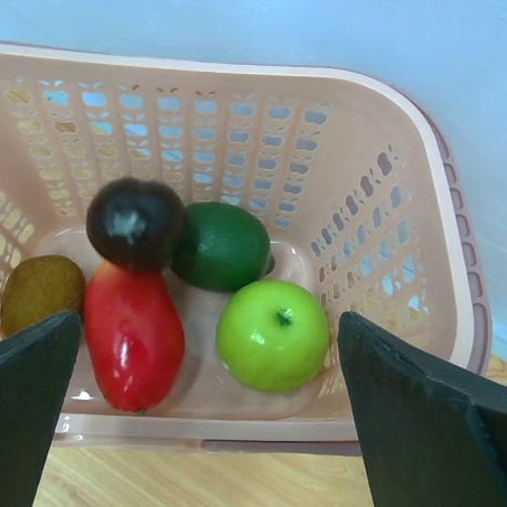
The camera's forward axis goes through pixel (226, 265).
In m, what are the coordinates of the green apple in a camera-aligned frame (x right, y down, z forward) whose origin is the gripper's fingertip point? 0.037, 0.025, 0.137
